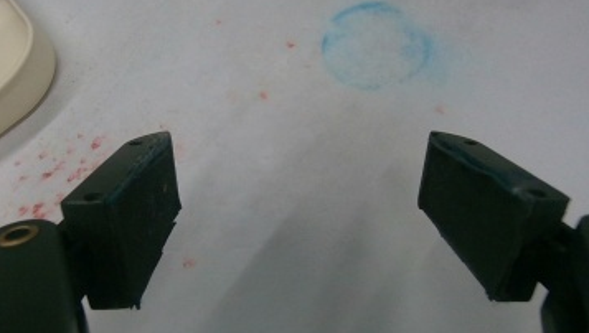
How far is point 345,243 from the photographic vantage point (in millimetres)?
123

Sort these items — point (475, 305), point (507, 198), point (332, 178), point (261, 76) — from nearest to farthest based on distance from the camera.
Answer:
point (507, 198)
point (475, 305)
point (332, 178)
point (261, 76)

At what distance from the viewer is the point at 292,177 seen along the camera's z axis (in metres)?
0.136

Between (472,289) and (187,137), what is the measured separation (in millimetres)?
119

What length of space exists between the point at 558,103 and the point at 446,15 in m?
0.058

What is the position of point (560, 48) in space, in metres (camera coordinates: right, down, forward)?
(0.104, -0.046, 0.145)

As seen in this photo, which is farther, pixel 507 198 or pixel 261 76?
pixel 261 76

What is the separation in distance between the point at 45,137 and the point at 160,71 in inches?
2.43

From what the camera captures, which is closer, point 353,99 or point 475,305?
point 475,305

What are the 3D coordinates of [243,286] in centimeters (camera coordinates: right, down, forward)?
(-1.8, 4.1, 12.1)

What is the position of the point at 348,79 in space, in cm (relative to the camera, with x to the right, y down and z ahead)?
(2.3, -3.6, 15.2)

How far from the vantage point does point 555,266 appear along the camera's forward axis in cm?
7.0

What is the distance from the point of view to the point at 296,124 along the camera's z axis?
0.480 feet

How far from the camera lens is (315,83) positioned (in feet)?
0.504

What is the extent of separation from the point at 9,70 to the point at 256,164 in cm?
15.4

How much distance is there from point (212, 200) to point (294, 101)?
0.053 metres

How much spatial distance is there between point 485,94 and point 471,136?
20mm

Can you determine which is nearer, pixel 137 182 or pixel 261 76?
pixel 137 182

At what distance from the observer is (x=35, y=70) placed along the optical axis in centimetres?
16.3

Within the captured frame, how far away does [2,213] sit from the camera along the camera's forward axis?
0.147 metres

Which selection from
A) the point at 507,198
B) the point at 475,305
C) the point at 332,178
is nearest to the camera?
the point at 507,198

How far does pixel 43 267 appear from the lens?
0.061 metres

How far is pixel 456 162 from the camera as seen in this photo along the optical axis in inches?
3.41
